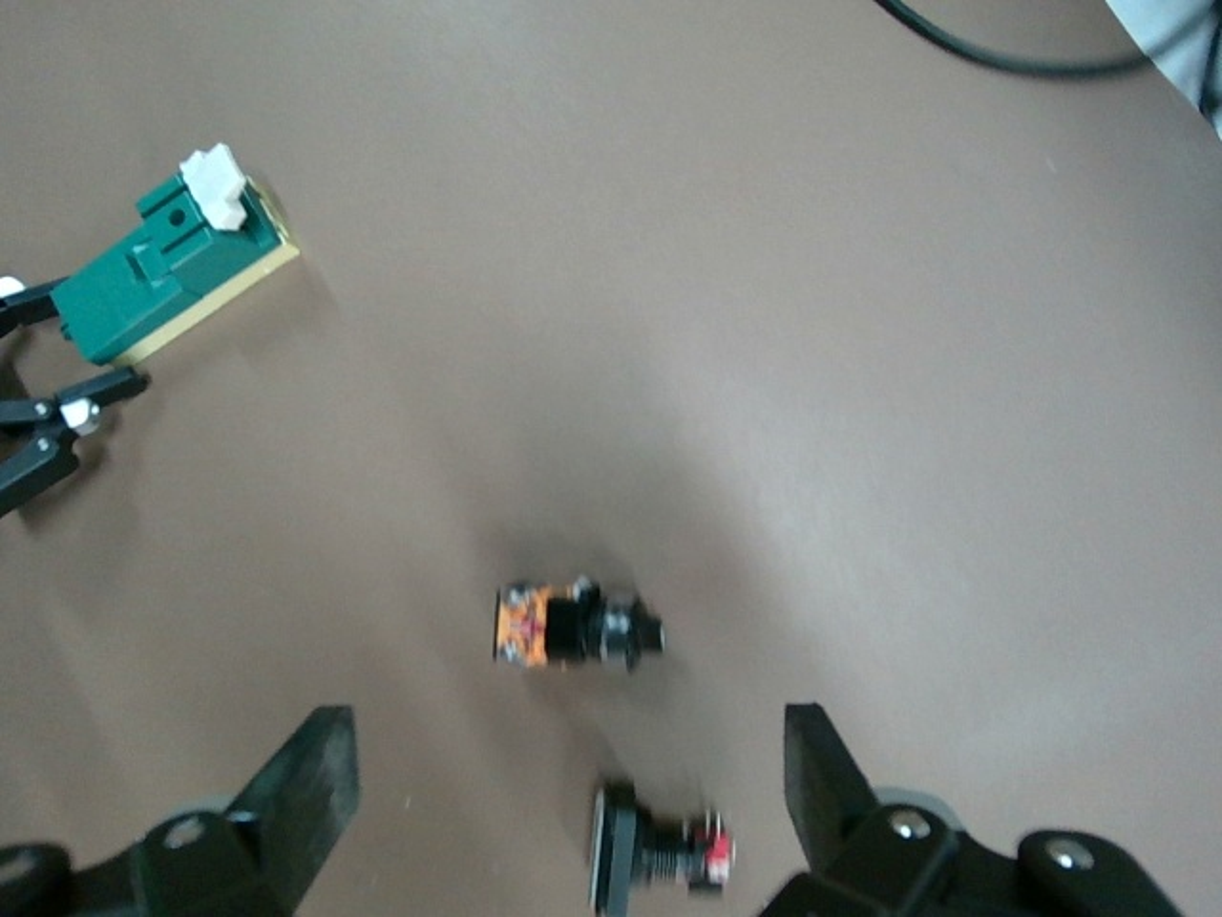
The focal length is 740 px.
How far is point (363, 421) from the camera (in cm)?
38.6
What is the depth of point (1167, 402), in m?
0.334
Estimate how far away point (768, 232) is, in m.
0.362
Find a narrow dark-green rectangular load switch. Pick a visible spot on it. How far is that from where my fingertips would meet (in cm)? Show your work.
Where the fingertips would meet: pixel (567, 730), depth ≈ 16.4 cm
Narrow dark-green rectangular load switch: pixel (210, 237), depth ≈ 35.2 cm
Forward = object depth - fingertip depth = 35.2 - 16.4 = 18.8 cm
Right of the fingertips ≈ -18.4 cm
Down from the fingertips ≈ -16.7 cm
Total distance = sqrt(forward^2 + right^2 + down^2) = sqrt(18.8^2 + (-18.4)^2 + (-16.7)^2) = 31.2 cm
